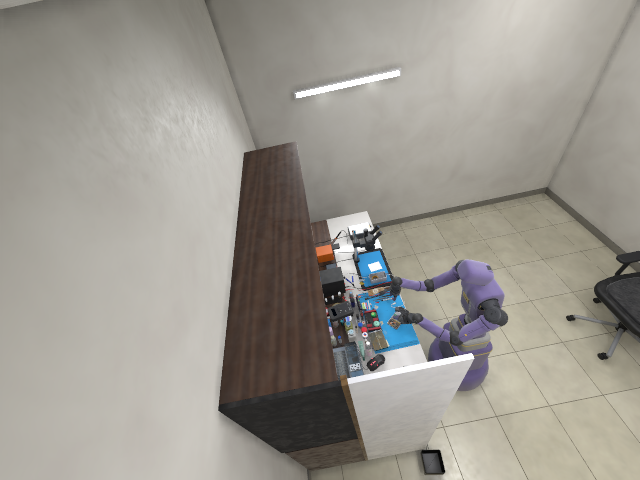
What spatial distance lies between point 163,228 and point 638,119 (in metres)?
3.660

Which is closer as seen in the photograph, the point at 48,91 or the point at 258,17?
the point at 48,91

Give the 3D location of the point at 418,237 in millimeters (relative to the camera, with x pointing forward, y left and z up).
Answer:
(3432, -1162, 30)

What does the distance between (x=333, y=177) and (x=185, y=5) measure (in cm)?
184.0

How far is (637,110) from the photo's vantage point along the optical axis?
2444 mm

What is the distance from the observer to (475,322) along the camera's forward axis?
1557 mm

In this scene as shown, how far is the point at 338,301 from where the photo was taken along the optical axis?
2.094m

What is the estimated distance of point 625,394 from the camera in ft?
6.865

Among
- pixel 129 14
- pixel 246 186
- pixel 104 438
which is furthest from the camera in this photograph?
pixel 246 186

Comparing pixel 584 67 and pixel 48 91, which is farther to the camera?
pixel 584 67

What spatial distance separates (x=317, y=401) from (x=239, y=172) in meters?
1.435

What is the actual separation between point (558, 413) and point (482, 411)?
506mm

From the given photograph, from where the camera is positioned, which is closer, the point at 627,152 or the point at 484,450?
the point at 484,450

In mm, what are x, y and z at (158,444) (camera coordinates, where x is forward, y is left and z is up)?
(642, 357, -452)

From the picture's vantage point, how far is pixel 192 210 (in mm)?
1069

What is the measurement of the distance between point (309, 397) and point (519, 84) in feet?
10.292

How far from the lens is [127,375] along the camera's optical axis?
59.6 centimetres

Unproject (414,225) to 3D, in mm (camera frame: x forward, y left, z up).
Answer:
(3576, -1162, 178)

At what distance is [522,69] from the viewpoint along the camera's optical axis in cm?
253.8

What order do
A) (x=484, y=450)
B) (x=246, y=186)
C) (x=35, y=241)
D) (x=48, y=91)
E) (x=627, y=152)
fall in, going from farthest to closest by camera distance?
1. (x=627, y=152)
2. (x=484, y=450)
3. (x=246, y=186)
4. (x=48, y=91)
5. (x=35, y=241)

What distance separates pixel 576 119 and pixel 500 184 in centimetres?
88.3

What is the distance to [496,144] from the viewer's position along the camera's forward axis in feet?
9.961

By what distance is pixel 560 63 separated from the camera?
2546 mm
